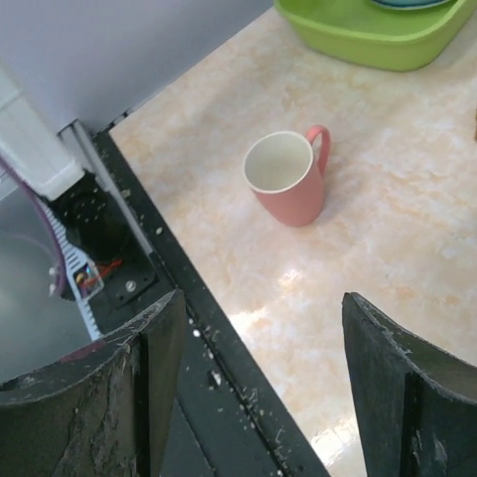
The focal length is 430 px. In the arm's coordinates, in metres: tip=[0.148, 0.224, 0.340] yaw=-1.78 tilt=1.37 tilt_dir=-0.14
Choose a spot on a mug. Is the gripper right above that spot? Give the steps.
Mug: pixel (281, 168)
Going straight down, the gripper lands at: (364, 412)
Gap right in the picture ≈ -0.068 m
Gap up in the picture ≈ 0.276 m
Picture right, in the arm's axes = (cos(yaw), sin(yaw)) = (cos(-1.78), sin(-1.78)) = (-0.208, -0.978)
Picture up, in the arm's axes = (-sin(yaw), cos(yaw)) = (0.978, -0.208)
Move = gap right * picture right + gap up * picture up = -0.068 * (-0.208, -0.978) + 0.276 * (0.978, -0.208) = (0.284, 0.009) m
Target = tip + move = (0.148, 0.224) + (0.284, 0.009) = (0.432, 0.233) m
Distance to move = sqrt(0.284^2 + 0.009^2) = 0.284 m
Lined up (within 0.02 m)? 0.284 >= 0.02, so no
